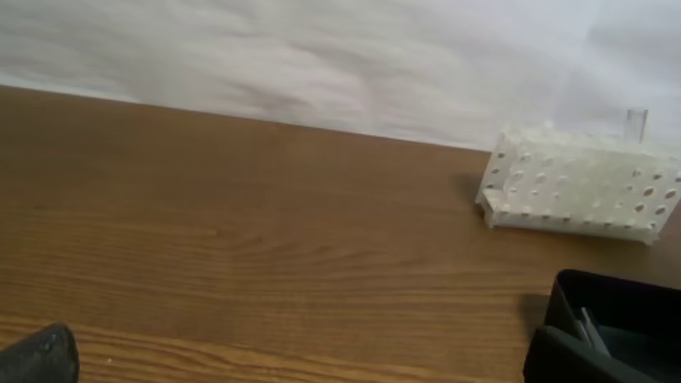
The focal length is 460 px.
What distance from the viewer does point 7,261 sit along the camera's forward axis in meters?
0.333

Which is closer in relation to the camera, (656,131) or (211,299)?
(211,299)

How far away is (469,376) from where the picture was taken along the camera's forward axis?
32.0 cm

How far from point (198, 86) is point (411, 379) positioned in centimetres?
46.8

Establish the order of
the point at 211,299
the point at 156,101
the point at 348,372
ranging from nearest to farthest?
the point at 348,372
the point at 211,299
the point at 156,101

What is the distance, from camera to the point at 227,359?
0.971 ft

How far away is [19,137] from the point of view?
49.6cm

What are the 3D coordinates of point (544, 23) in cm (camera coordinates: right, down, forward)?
(24.4, -20.3, 57.4)

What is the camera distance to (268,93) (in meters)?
0.617

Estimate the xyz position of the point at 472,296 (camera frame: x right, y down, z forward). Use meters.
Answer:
(0.107, 0.087, 0.392)

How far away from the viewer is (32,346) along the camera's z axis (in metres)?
0.080

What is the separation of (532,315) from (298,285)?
0.621 feet

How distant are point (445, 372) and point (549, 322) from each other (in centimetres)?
9.9

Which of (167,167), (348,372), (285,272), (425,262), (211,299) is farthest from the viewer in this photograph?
(167,167)

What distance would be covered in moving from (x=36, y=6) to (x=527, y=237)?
654 millimetres

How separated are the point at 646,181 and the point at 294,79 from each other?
0.406 meters

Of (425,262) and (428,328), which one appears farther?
(425,262)

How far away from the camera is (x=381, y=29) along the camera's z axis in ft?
1.886

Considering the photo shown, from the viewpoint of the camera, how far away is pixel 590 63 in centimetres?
59.9

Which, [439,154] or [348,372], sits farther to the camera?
[439,154]

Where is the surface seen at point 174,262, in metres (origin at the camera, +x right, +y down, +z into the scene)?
(-0.135, 0.058, 0.365)

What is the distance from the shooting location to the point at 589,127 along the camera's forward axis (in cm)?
64.2

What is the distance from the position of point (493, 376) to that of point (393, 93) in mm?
390
